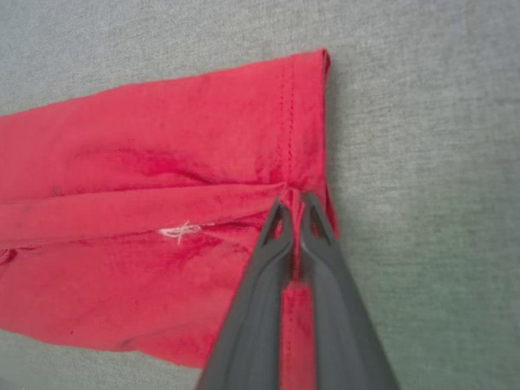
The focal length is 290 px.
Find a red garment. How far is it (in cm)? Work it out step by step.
Pixel: (95, 201)
Endpoints: (105, 91), (152, 354)
Apparent size = sqrt((152 - 105)^2 + (354 - 91)^2) = 267 px
True size: about 13.9 cm
Depth = focal length * true size / apparent size = 290 * 13.9 / 267 = 15.1 cm
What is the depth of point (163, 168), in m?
0.139
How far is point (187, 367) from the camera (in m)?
0.136
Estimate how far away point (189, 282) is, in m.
0.131
